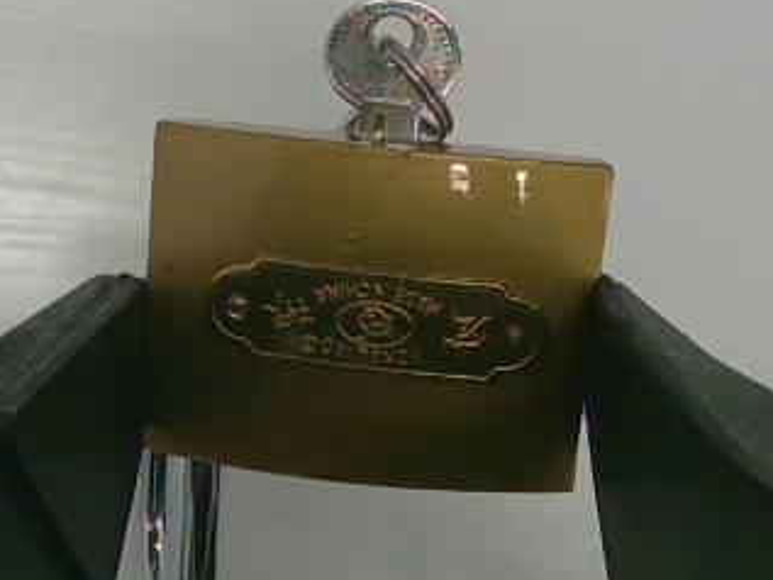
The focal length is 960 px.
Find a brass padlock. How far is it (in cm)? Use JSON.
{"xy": [369, 291], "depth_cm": 13.6}
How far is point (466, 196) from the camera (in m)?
0.135
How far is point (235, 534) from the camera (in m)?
0.255
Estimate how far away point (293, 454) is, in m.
0.139
